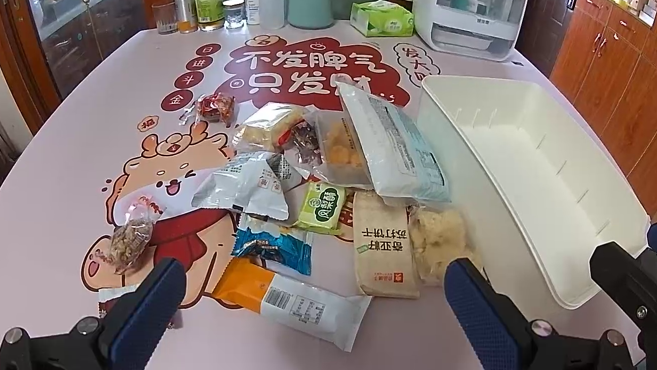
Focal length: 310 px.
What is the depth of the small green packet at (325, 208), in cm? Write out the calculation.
Physical size ≈ 3.8 cm
Opposite edges: (304, 203), (340, 212)
Size in pixels = √((340 - 304)² + (212 - 203)²) = 37 px
Depth = focal length · physical size / size in pixels = 310 · 3.8 / 37 = 31.8 cm
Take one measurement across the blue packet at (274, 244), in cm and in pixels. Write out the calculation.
Physical size ≈ 7.3 cm
Opposite edges: (236, 234), (310, 254)
Size in pixels = √((310 - 236)² + (254 - 234)²) = 77 px
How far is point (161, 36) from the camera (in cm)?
69.1
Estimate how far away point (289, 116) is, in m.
0.388
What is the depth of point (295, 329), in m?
0.241
